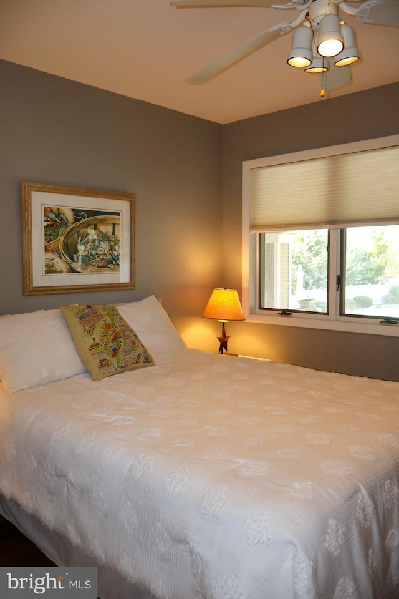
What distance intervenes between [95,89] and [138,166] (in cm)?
60

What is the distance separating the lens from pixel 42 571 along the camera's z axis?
6.33ft

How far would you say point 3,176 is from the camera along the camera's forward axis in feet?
9.34

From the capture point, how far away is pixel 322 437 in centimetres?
177

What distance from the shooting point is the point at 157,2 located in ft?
7.13

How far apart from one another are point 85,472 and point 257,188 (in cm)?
299

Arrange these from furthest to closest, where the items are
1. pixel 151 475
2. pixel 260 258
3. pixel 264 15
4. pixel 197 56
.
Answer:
pixel 260 258
pixel 197 56
pixel 264 15
pixel 151 475

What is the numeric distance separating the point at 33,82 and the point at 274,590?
2.97m

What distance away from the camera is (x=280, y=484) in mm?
1436

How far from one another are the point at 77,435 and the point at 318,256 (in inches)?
102

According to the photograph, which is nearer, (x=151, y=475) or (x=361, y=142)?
(x=151, y=475)

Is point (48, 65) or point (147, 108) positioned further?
point (147, 108)

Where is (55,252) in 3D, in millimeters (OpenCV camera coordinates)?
(-931, -305, 3102)

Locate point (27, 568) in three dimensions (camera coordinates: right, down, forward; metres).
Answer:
(-0.73, 1.14, 2.03)

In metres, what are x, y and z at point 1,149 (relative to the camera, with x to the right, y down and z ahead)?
(-1.17, -0.89, 2.83)

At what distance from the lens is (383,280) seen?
3.50 metres

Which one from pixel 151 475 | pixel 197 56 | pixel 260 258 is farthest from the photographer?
pixel 260 258

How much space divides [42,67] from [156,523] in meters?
2.68

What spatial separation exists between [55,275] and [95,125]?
42.8 inches

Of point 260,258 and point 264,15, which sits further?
point 260,258

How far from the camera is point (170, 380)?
8.70 feet

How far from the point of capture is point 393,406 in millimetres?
2135

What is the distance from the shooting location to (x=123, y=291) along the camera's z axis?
3.56m
